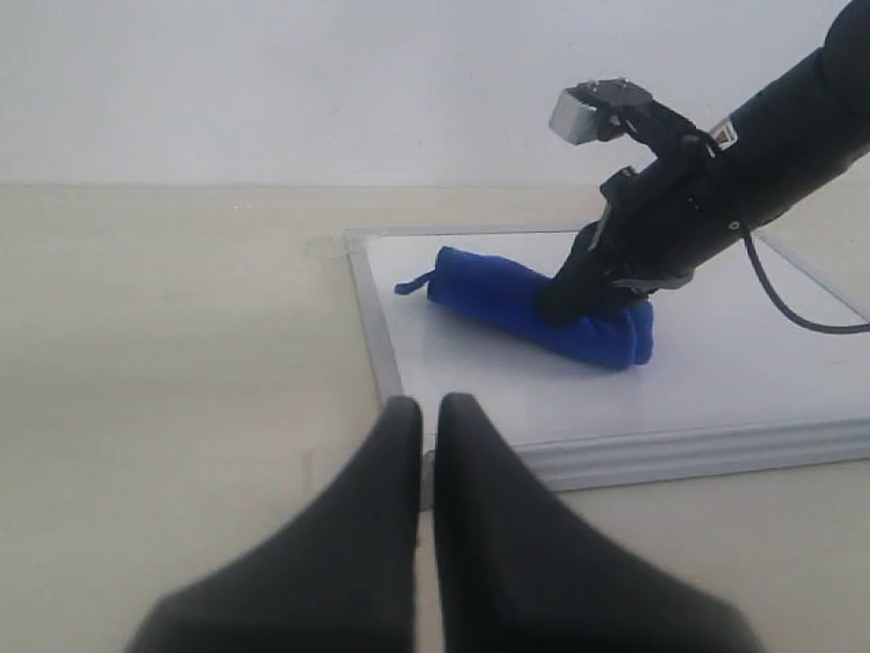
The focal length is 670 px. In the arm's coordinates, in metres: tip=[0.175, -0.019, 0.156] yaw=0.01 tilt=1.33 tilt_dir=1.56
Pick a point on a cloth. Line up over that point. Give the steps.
Cloth: at (530, 305)
Where the gripper would land: below the picture
Offset right in the picture ≈ 0.077 m
Offset up in the picture ≈ 0.281 m
Picture right, in the arm's axes = (cos(yaw), sin(yaw)) = (cos(0.01), sin(0.01)) = (1.000, 0.010)
Picture up, in the arm's axes = (-sin(yaw), cos(yaw)) = (-0.010, 1.000)
Move = offset right × picture right + offset up × picture up = 0.077 × (1.000, 0.010) + 0.281 × (-0.010, 1.000) = (0.074, 0.282) m
Target = tip + move = (0.175, -0.019) + (0.074, 0.282) = (0.249, 0.263) m
Distance to move = √(0.074² + 0.282²) = 0.292 m
Lined up already (within 0.02 m)? 0.292 ≥ 0.02, so no
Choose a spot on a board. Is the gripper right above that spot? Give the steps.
Board: at (721, 382)
Where the gripper would land: below the picture
Offset right in the picture ≈ 0.201 m
Offset up in the picture ≈ 0.248 m
Picture right, in the arm's axes = (cos(yaw), sin(yaw)) = (cos(0.01), sin(0.01)) = (1.000, 0.010)
Picture up, in the arm's axes = (-sin(yaw), cos(yaw)) = (-0.010, 1.000)
Move = offset right × picture right + offset up × picture up = 0.201 × (1.000, 0.010) + 0.248 × (-0.010, 1.000) = (0.199, 0.250) m
Target = tip + move = (0.175, -0.019) + (0.199, 0.250) = (0.374, 0.231) m
Distance to move = √(0.199² + 0.250²) = 0.320 m
Lined up (within 0.02 m)? 0.320 ≥ 0.02, so no
